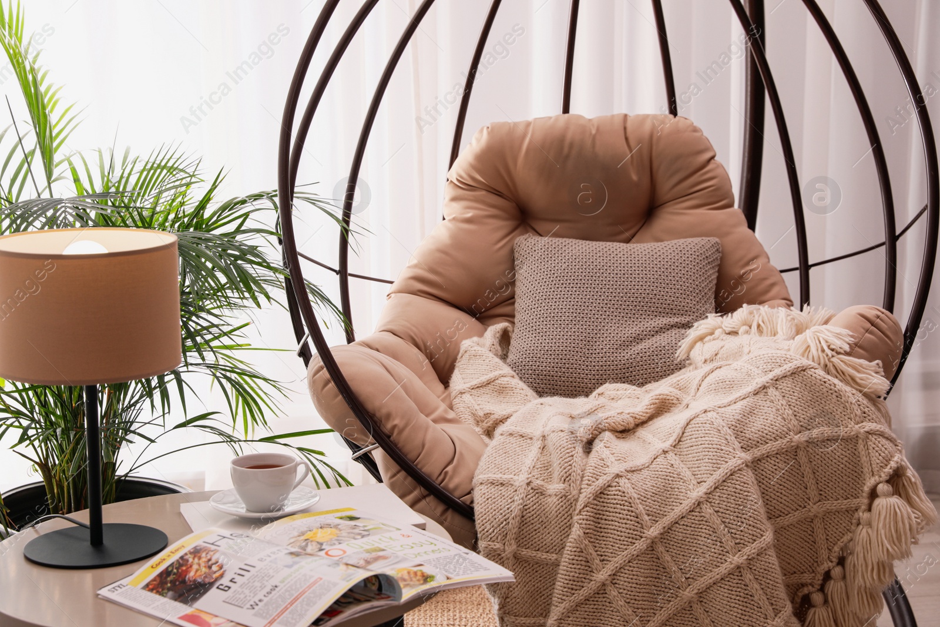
the beige seat cushion located at column 482, row 274 further from lens than the magazine page located at column 385, row 549 -> Yes.
Guess how far the lamp stand located at column 96, row 532 is from the lens. Answer in centimetres. Roughly is fine. Don't use digits. -> One hundred fifty-two centimetres.
How far is the spot at column 759, row 456 from where the picture was taken (centimetres)? Roughly is fine. Don't use digits. -> One hundred seventy-four centimetres.
What's the distance from my viewpoint to the white saucer located at column 239, row 510 (centimetres)? Roughly is fine. Don't use digits. -> One hundred fifty-eight centimetres.
